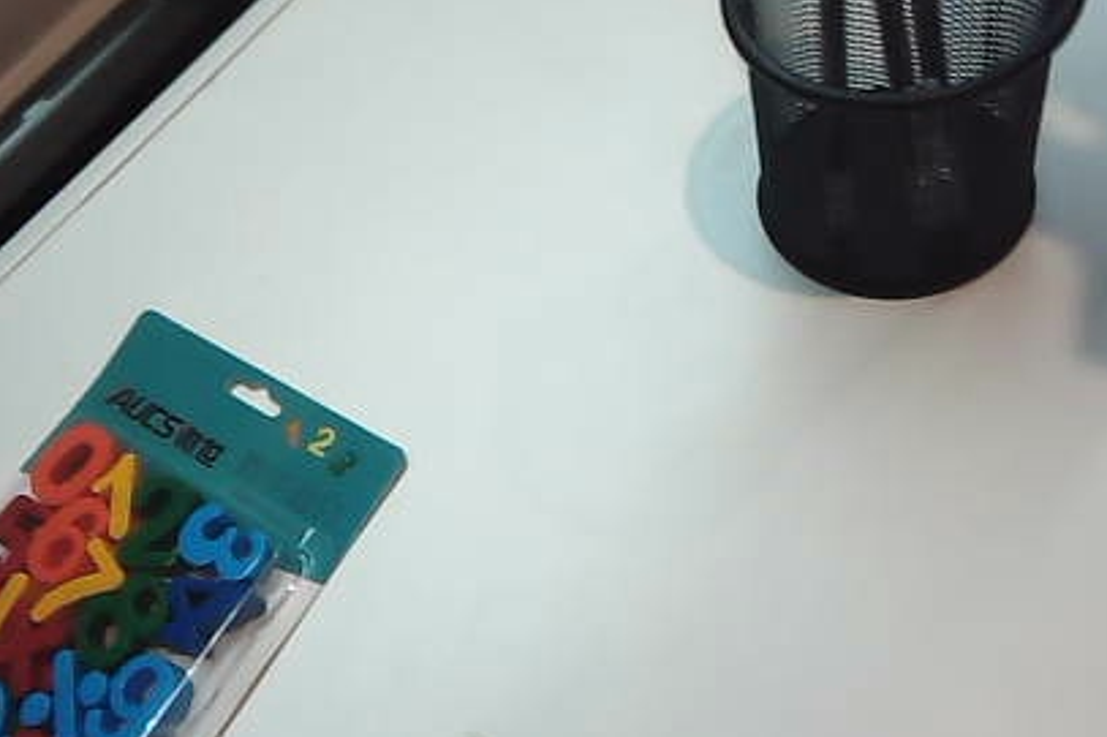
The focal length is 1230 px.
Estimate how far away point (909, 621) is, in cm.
33.2
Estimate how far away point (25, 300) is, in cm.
49.2
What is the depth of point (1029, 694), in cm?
31.5
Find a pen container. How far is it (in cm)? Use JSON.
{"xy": [896, 175], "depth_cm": 33.6}
